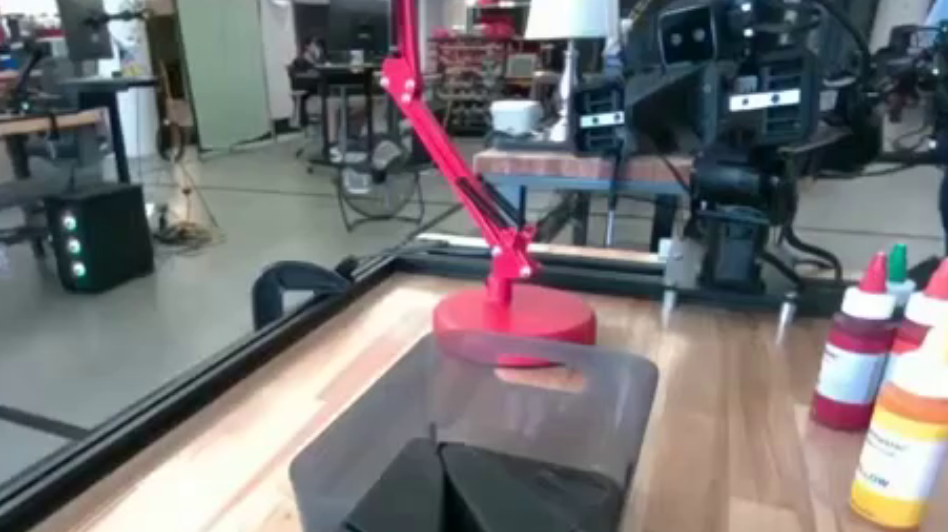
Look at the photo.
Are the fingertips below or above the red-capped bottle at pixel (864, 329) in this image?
below
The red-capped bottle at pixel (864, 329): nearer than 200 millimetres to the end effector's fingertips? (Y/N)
N
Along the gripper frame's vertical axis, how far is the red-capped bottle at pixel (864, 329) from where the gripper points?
75 millimetres down
